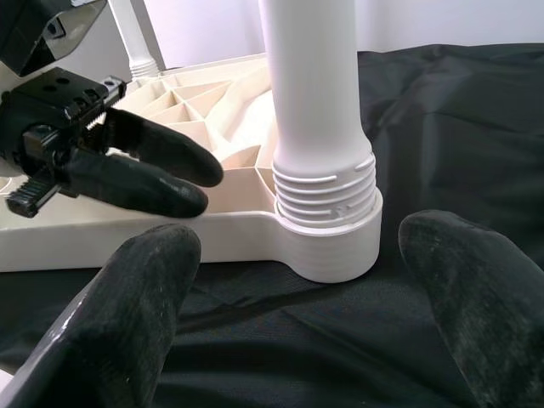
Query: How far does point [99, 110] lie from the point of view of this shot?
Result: Roughly 18.3 centimetres.
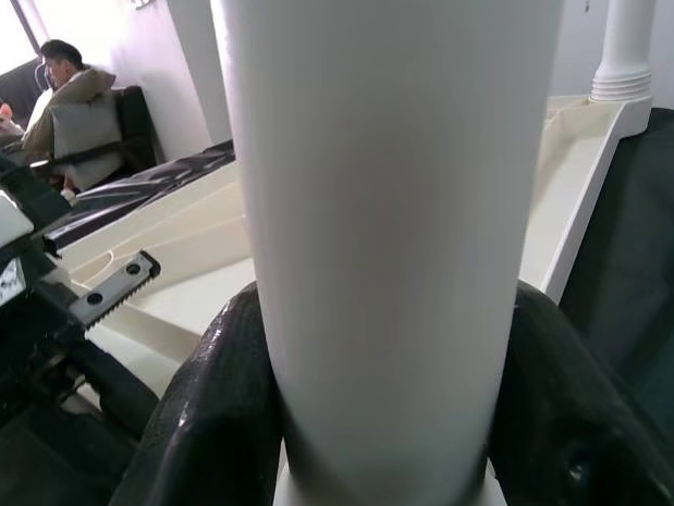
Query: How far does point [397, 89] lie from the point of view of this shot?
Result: Roughly 5.0 centimetres.
